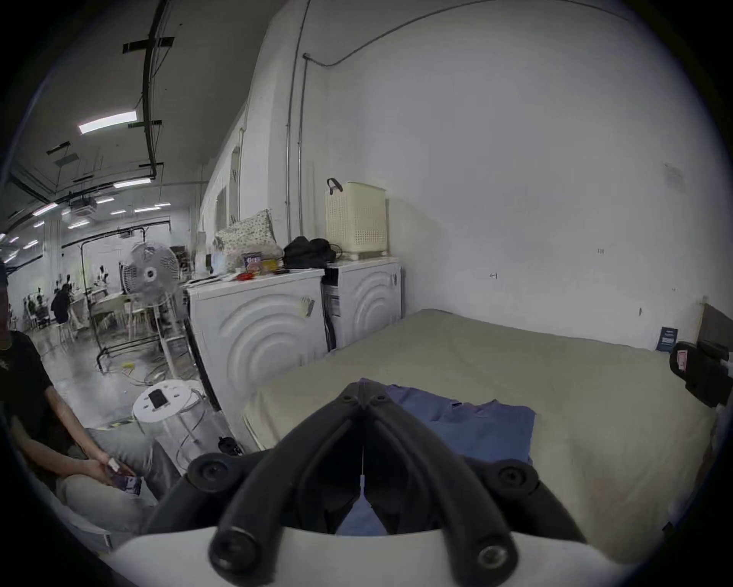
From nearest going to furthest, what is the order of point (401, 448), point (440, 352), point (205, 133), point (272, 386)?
point (401, 448) → point (272, 386) → point (440, 352) → point (205, 133)

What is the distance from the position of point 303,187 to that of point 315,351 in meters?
1.457

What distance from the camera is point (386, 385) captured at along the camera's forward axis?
2.049 feet

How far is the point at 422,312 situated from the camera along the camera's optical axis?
52.60 inches

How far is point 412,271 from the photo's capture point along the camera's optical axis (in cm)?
150.7

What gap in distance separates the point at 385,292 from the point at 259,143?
1.769m

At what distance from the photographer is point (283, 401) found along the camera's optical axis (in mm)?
575

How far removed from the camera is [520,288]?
3.356 feet

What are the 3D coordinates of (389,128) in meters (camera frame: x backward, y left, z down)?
(-1.355, -0.175, -1.284)

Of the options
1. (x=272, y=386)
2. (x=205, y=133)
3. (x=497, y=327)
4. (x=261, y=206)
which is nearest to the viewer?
(x=272, y=386)

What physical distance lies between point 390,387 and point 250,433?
45.4 cm

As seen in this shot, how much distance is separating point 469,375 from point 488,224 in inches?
34.86

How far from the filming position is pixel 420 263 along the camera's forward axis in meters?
1.453

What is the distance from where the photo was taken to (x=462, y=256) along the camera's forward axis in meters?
1.240

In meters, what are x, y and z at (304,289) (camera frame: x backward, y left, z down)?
(-0.877, 0.261, -0.023)

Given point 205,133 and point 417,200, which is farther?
point 205,133

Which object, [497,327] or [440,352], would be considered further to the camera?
[497,327]

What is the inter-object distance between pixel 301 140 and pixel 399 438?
2.198 meters

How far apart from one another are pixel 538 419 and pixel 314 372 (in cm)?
73.1

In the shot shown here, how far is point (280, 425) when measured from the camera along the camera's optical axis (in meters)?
0.491

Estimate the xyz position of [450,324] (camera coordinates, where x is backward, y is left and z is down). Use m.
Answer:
(-1.139, -0.462, 0.165)

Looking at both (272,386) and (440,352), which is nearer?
(272,386)

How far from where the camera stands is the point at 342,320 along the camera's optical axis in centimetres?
105.5
